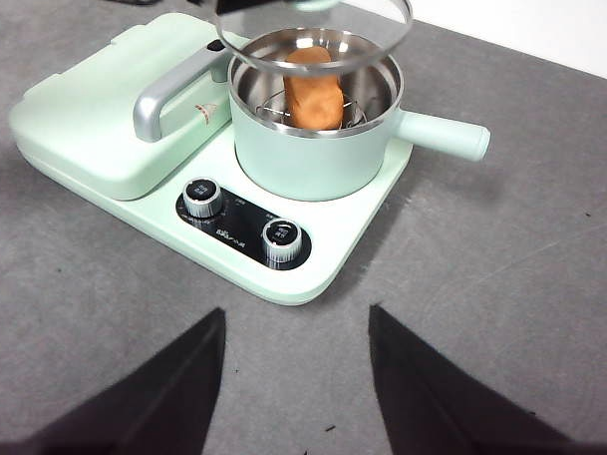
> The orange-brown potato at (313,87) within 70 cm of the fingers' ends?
yes
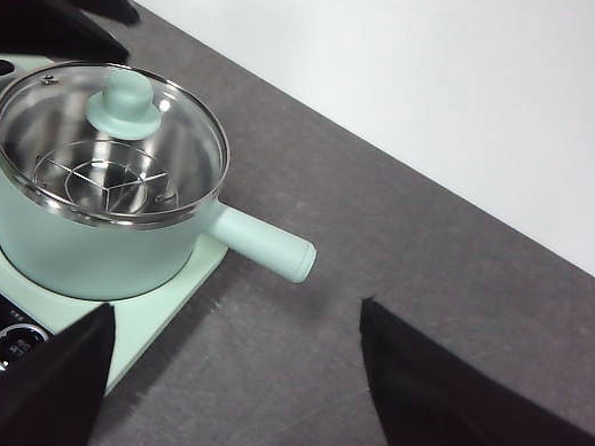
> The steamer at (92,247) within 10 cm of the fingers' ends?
no
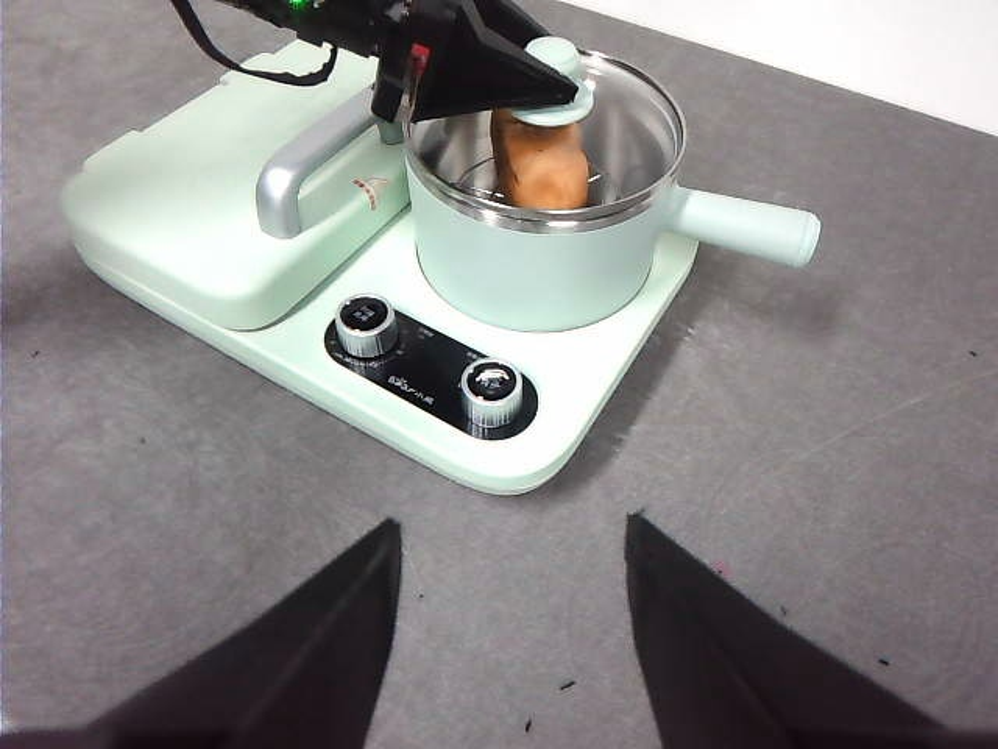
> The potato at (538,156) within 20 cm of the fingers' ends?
no
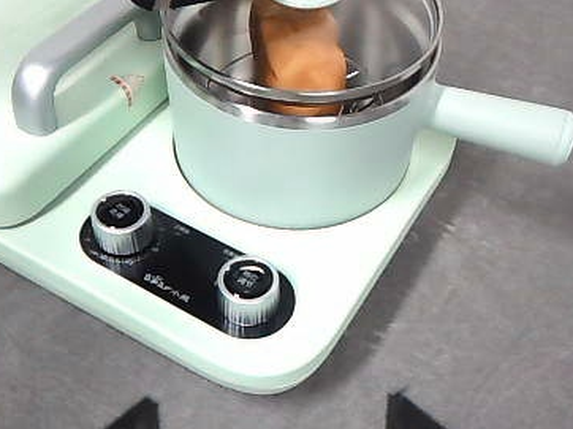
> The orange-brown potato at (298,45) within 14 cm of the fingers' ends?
no
